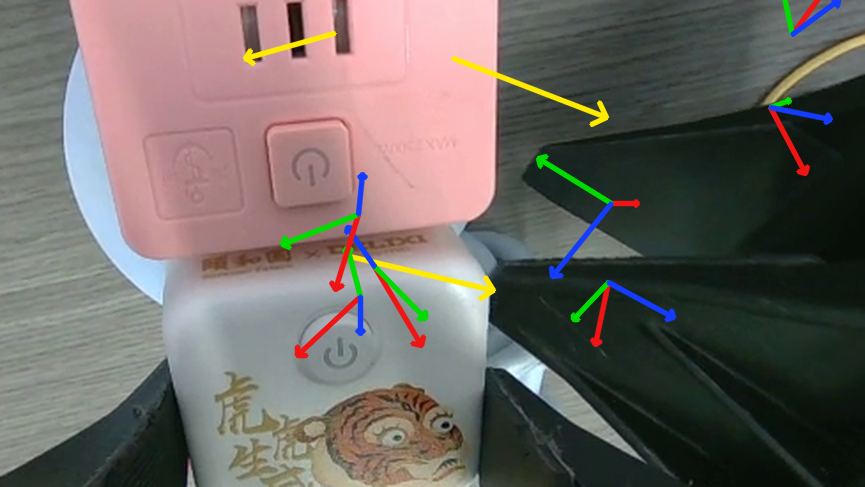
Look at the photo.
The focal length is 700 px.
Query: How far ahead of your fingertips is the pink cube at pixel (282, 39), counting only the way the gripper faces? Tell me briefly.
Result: About 0.006 m along the axis.
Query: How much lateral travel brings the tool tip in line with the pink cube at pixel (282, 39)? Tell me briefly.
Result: 0.008 m to the left, more or less.
